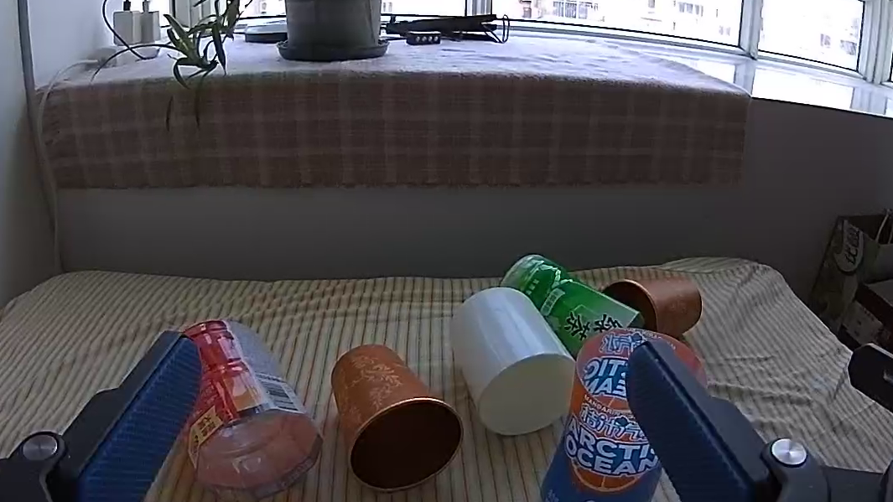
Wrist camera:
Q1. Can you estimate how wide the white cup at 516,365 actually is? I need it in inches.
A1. ~2.6 inches

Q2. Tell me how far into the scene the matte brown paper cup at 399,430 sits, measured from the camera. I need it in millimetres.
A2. ~302 millimetres

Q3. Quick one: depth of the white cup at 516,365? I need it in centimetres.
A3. ~29.8 centimetres

